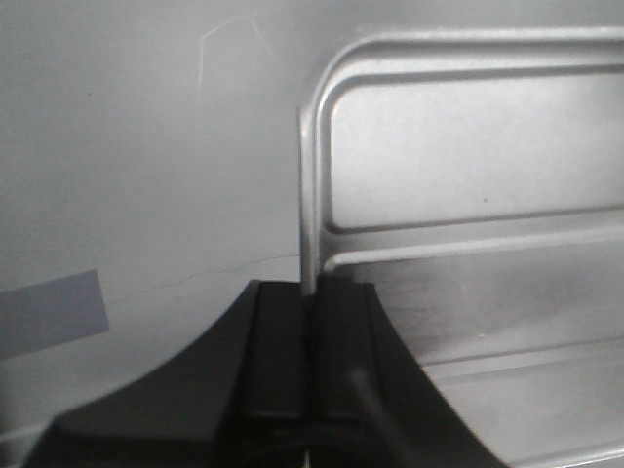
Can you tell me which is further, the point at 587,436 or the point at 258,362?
the point at 587,436

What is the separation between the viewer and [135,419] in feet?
0.194

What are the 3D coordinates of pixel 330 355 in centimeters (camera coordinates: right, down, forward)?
(0.5, 2.6, 8.6)

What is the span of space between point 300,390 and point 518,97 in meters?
0.099

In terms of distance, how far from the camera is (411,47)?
0.378 ft

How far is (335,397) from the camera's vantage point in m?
0.077

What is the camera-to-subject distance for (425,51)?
4.61 inches

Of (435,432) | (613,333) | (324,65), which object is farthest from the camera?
(613,333)

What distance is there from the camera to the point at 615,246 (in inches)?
5.91

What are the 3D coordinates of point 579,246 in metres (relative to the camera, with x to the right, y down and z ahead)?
(0.086, 0.010, 0.149)

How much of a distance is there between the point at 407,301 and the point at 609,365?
0.279 feet

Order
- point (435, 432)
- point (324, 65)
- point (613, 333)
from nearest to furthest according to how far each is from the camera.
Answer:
point (435, 432) → point (324, 65) → point (613, 333)

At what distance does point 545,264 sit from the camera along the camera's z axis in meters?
0.150

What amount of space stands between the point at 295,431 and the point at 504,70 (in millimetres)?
103

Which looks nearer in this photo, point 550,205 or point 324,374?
point 324,374

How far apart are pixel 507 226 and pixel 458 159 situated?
0.025 meters

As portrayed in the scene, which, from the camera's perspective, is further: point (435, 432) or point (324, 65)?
point (324, 65)

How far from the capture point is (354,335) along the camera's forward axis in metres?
0.093

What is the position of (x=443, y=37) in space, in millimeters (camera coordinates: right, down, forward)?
(34, -42, 115)

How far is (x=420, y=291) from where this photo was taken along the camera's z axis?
0.144 m

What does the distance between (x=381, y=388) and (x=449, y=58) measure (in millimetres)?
84

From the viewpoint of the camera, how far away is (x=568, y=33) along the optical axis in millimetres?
122
